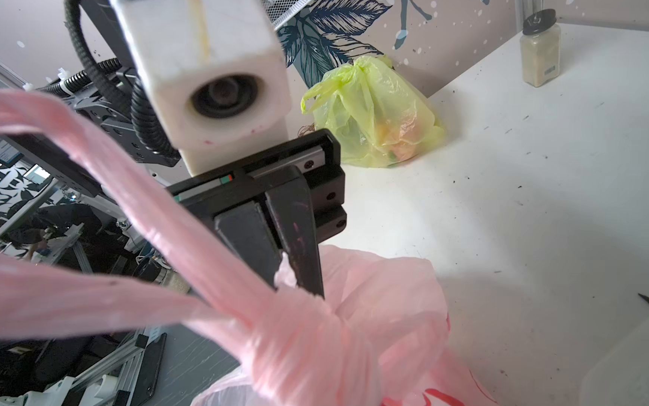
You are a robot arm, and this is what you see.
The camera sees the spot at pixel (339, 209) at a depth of 17.4 centimetres.
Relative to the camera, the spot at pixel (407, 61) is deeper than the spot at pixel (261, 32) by 58.2 centimetres.
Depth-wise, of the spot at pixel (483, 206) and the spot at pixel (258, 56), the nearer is the spot at pixel (258, 56).
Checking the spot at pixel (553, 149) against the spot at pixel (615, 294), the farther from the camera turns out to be the spot at pixel (553, 149).
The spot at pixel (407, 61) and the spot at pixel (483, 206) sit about 42.9 centimetres from each other.
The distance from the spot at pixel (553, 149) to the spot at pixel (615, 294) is 21.2 centimetres.
